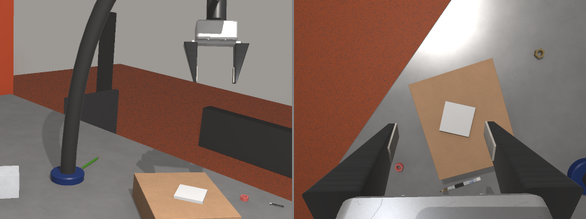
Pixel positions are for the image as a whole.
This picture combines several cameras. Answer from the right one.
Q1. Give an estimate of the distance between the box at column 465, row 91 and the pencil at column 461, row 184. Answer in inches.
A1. 9.7 inches or so.

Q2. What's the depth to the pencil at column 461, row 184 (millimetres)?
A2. The pencil at column 461, row 184 sits about 525 millimetres away.

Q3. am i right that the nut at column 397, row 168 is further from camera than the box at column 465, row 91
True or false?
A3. True

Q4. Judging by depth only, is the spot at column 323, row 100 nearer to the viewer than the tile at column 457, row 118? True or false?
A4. False

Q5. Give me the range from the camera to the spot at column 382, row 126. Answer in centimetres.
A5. It's 52.8 centimetres away.

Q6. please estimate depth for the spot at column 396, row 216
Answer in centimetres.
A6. The depth is 7.5 centimetres.

